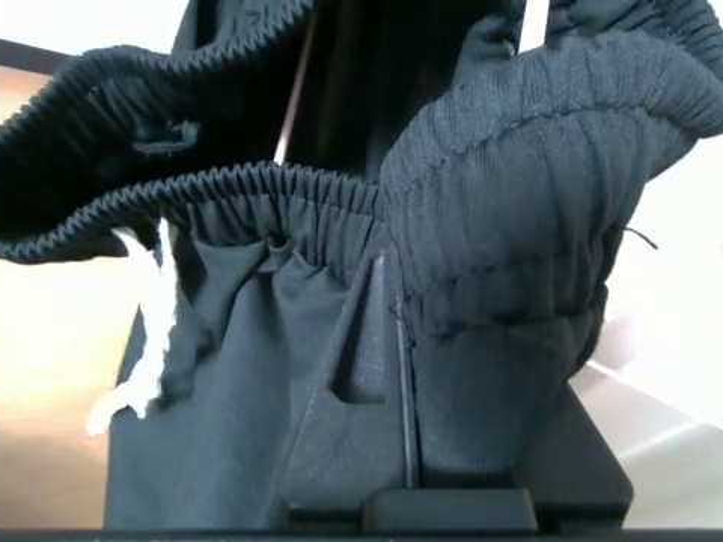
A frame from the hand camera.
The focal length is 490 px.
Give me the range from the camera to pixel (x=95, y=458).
1.14 metres
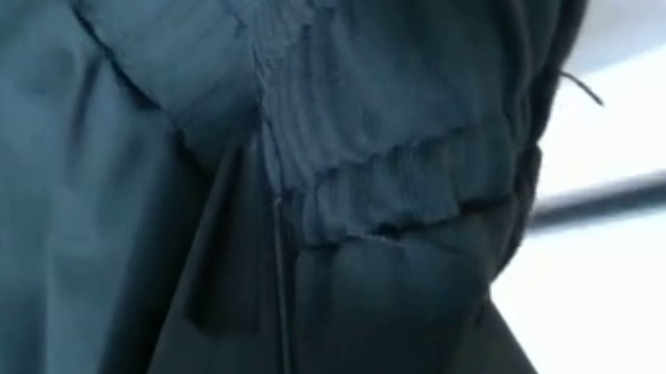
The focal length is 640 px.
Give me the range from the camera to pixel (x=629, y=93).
0.63 metres
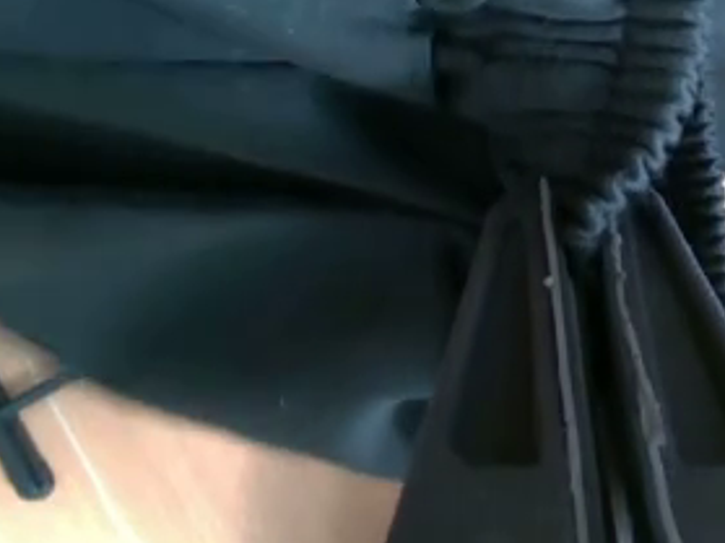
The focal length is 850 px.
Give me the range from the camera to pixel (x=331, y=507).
1.26 metres
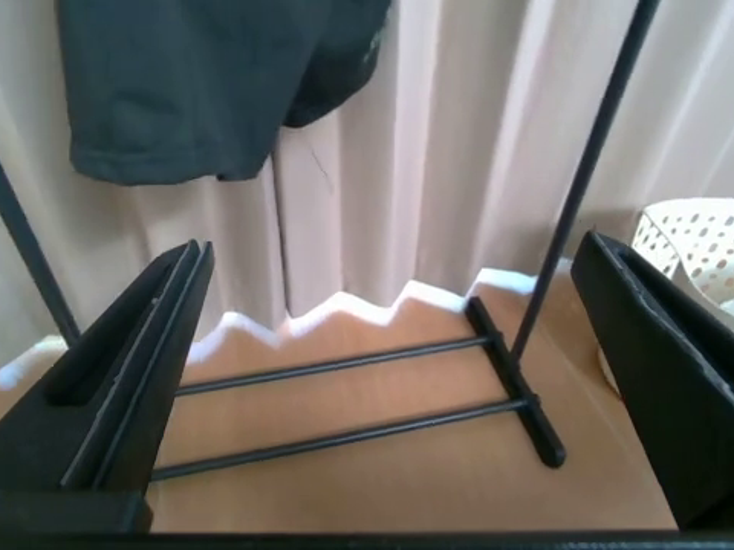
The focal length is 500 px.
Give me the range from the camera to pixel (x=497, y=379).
1.08 metres
